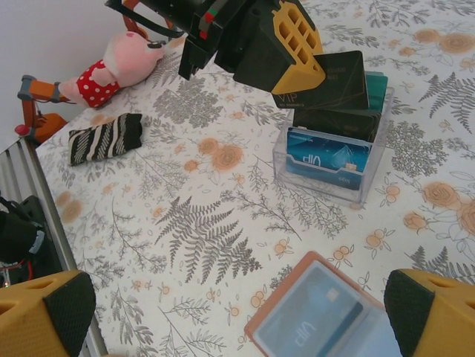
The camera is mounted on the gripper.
### remaining gripper advance to the thin credit card at (342, 91)? Reply in plain English.
Close to 6.7 in.

### Must the jaws be moved left so they line up with the thin credit card at (342, 91)? Yes or no?
No.

### In the wrist-mounted camera's picture, how far above or below the tool's aim does the thin credit card at (342, 91) appear? Reply in plain English.
That's 1.2 in up, gripper frame.

